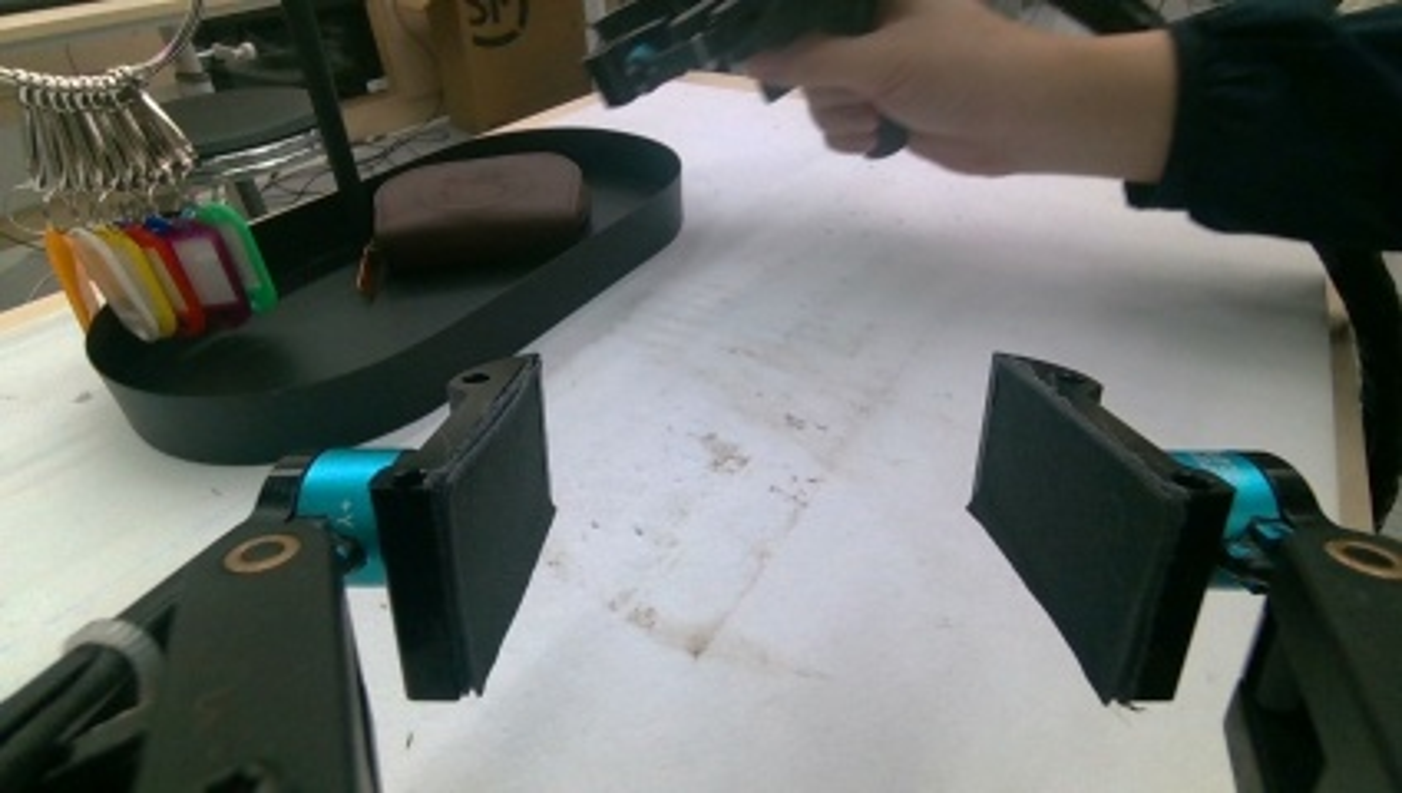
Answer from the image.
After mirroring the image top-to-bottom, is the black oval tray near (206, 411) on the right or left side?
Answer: left
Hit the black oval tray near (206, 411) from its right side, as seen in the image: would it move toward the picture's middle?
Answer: no
